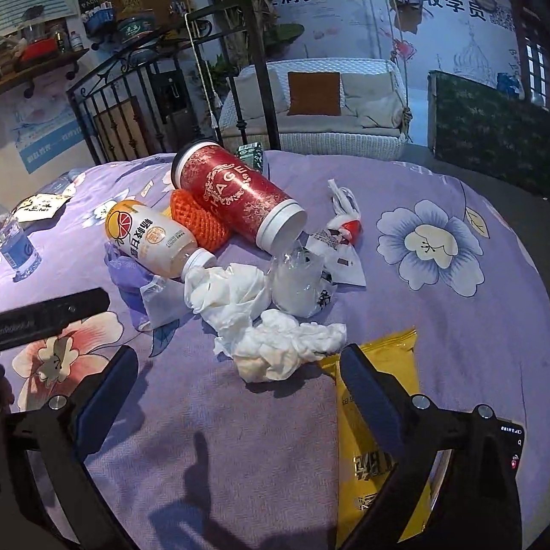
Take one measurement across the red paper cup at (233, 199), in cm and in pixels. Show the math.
Physical size ~ 6.8 cm
Opposite edges: (219, 219), (255, 170)
Apparent size = sqrt((255 - 219)**2 + (219 - 170)**2) = 61 px
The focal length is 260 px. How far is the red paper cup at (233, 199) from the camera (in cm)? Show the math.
Distance from the camera = focal length * physical size / apparent size = 260 * 6.8 / 61 = 29.0 cm
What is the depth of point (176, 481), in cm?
12.8
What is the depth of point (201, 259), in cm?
25.5
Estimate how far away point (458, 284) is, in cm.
18.5
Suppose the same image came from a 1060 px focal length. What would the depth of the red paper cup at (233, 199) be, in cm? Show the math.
Distance from the camera = focal length * physical size / apparent size = 1060 * 6.8 / 61 = 118.2 cm
